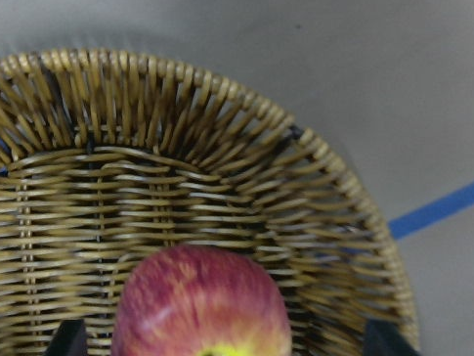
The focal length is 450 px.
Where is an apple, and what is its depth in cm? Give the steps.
Position in the image: (201, 340)
Edges: (113, 332), (289, 332)
Size in the image = 289 - 113 = 176 px
True size ~ 6.1 cm
Distance = focal length * true size / size in the image = 450 * 6.1 / 176 = 15.6 cm
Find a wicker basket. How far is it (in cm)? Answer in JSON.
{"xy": [23, 179], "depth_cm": 20.2}
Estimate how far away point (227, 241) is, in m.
0.21
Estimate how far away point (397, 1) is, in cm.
19.3
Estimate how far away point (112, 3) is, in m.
0.19
